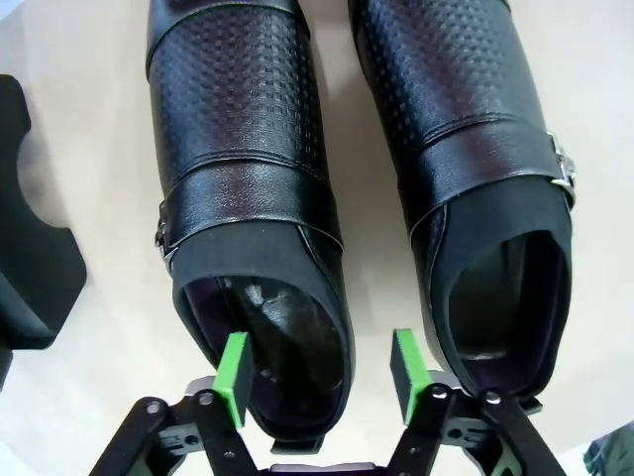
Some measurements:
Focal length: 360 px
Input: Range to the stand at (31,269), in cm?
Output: Approximately 17.9 centimeters.
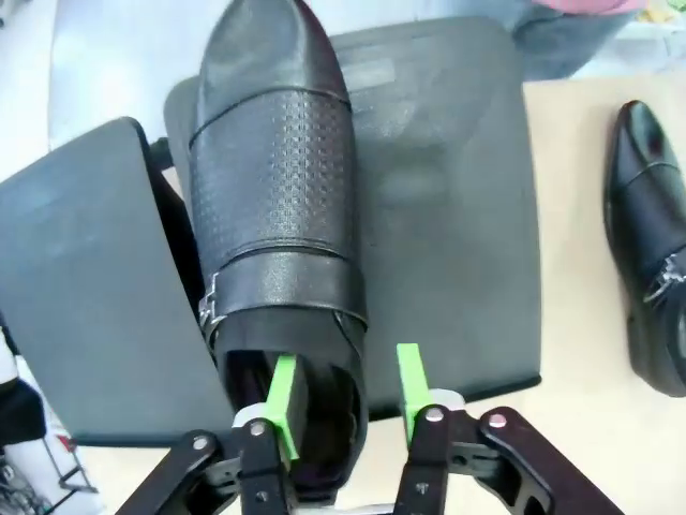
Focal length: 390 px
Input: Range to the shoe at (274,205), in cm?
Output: Approximately 15.9 centimeters.
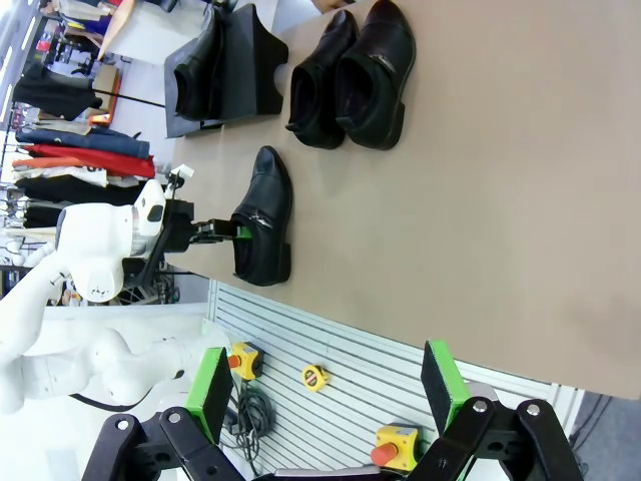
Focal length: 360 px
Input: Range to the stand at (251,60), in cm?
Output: Approximately 65.5 centimeters.
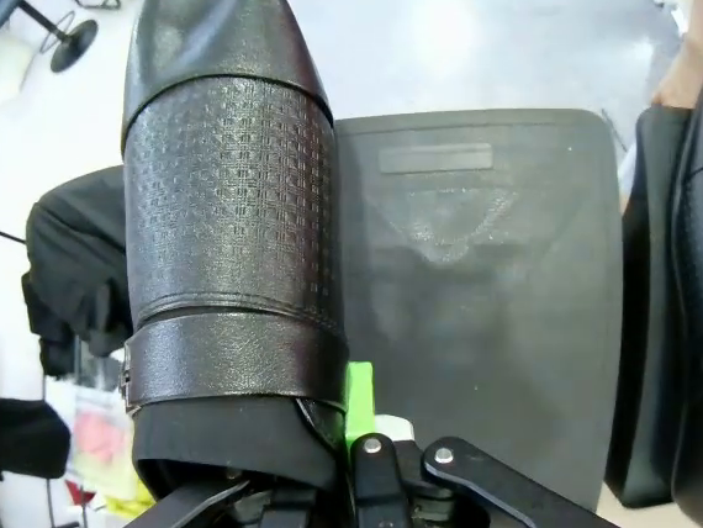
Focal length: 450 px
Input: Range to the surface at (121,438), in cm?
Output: Approximately 114.4 centimeters.
